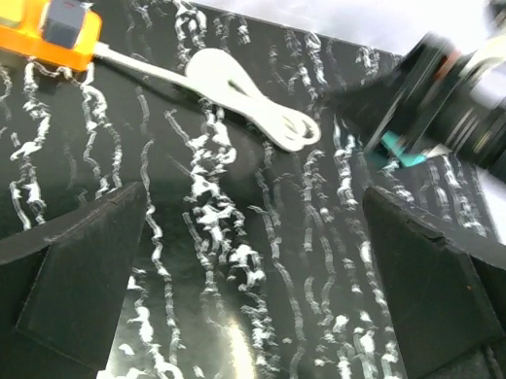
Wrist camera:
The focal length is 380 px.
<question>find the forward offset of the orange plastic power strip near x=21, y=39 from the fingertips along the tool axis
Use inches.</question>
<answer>Estimated 8 inches.</answer>
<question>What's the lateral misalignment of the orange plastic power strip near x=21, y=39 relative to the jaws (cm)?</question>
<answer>Approximately 21 centimetres left.</answer>
